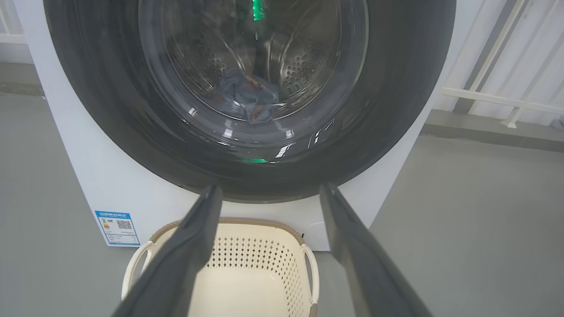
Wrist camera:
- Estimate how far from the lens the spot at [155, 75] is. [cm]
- 32.9 cm.
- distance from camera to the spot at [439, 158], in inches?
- 44.5 in.
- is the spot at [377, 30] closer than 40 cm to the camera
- Yes.
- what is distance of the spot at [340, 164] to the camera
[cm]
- 37.4 cm.
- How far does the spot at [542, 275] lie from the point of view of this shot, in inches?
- 25.2 in.
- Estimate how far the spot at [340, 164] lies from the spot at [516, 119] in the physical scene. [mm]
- 1574 mm.
